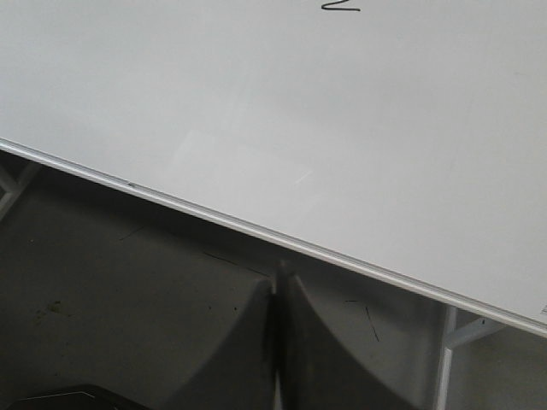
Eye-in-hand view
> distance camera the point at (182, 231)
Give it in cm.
125.5cm.
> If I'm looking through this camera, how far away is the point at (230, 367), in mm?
72mm.
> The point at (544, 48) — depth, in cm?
35.1cm.
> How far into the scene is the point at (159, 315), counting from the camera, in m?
1.134m.
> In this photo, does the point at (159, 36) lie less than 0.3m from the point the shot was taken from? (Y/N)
N.
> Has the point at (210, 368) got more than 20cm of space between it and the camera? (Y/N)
N.
